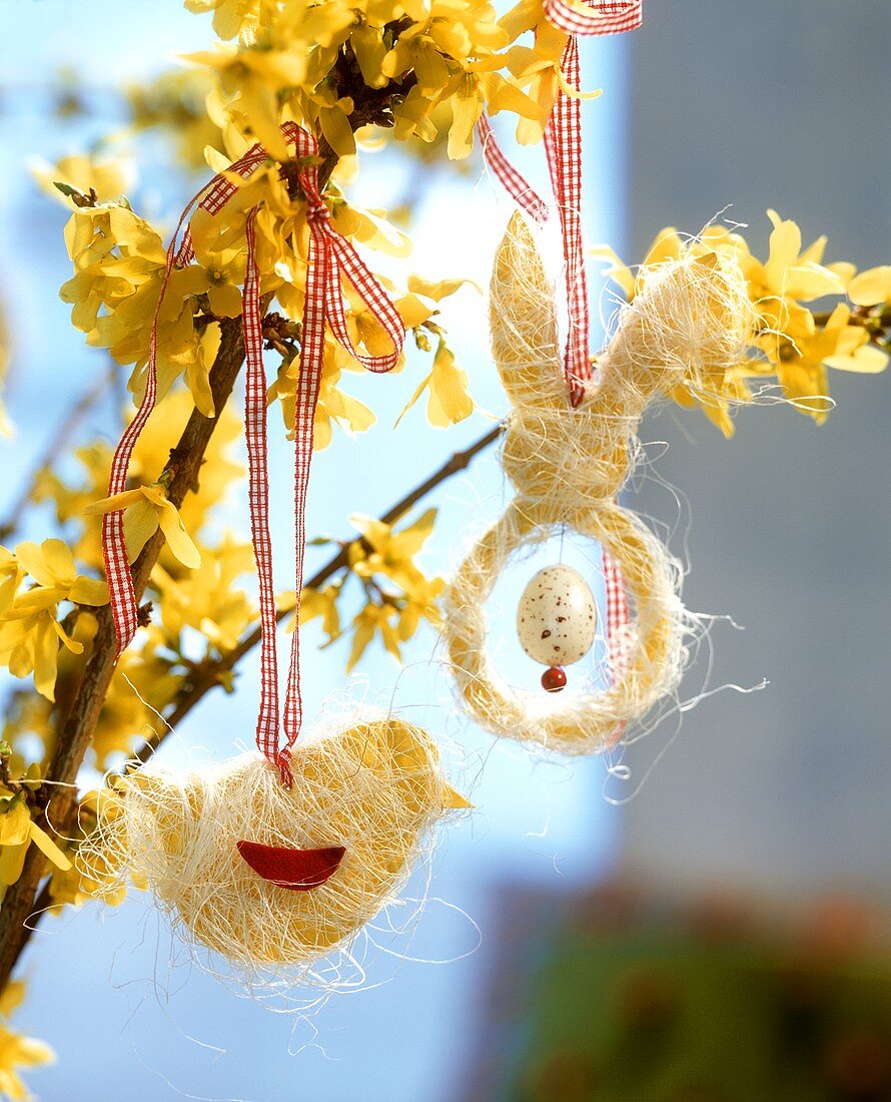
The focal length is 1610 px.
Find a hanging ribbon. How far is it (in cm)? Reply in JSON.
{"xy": [306, 398], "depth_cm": 49.6}
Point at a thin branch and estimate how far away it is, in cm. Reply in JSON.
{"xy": [329, 570], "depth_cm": 57.2}
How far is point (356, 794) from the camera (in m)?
0.49
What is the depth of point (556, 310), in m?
0.54
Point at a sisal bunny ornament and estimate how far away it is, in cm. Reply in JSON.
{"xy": [585, 492], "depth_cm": 54.3}
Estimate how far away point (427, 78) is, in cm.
47.9
